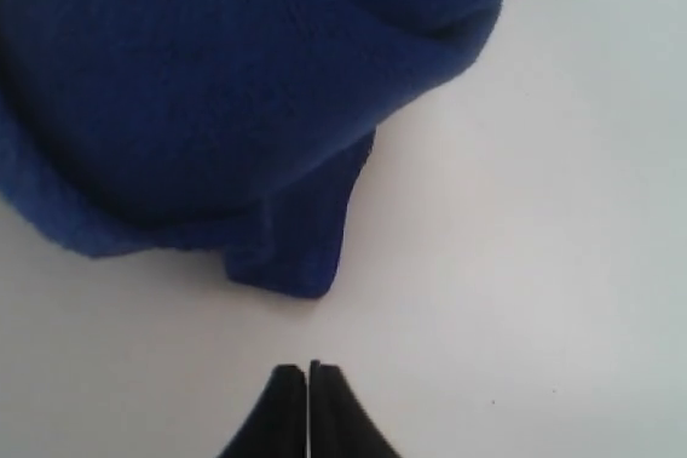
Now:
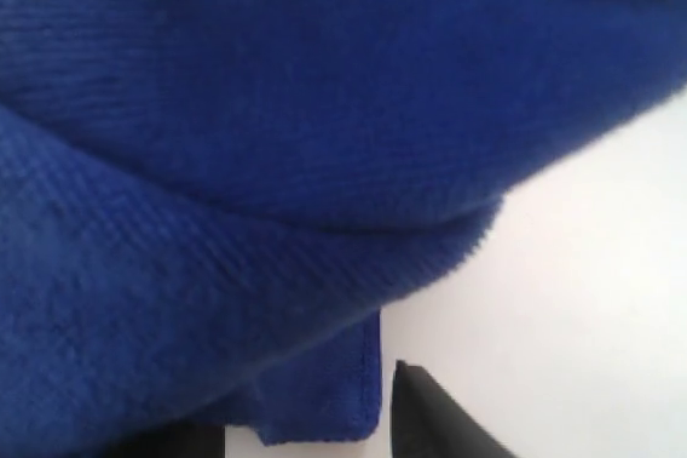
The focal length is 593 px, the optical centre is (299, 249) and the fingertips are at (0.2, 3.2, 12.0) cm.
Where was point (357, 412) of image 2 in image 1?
[313, 275]
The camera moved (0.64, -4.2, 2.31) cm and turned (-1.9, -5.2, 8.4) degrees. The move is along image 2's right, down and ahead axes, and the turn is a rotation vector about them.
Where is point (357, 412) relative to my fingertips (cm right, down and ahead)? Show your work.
In image 1: (313, 275)
Lens distortion: small
Without the rotation = (313, 275) rotated by (1.9, 5.2, -8.4) degrees = (369, 249)
Disparity in y = 249 - 412 = -163 px
Pixels from centre = 249 - 249 = 0 px
Depth = (focal length * move down - pixels from centre * move ahead) / disparity = (593 * (-4.2) - 0 * 2.31) / (-163) = (-2490.6 - 0) / (-163) = -2490.6 / (-163) = 15.3 cm
Right of the camera = (x - centre x) * depth / focal length = (357 - 299) * 15.3 / 593 = 1.5 cm
Down from the camera = (y - centre y) * depth / focal length = (412 - 249) * 15.3 / 593 = 4.2 cm
Offset = (right, down, depth) - fingertips = (1.5, 4.2, 15.3) - (0.2, 3.2, 12.0) = (1.3, 1.0, 3.3) cm
Between the fingers? no
